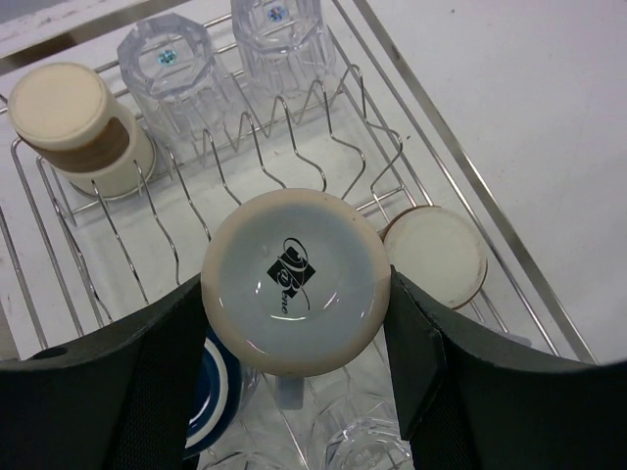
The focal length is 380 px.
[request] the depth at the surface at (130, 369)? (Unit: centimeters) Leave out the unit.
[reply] 8.2
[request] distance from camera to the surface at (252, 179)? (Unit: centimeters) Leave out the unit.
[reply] 35.8
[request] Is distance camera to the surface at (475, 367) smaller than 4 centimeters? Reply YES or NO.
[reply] NO
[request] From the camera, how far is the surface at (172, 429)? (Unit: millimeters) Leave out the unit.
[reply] 103
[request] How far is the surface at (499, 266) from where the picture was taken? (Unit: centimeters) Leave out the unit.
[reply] 34.5
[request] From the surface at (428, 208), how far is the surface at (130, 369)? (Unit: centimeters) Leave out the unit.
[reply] 19.8
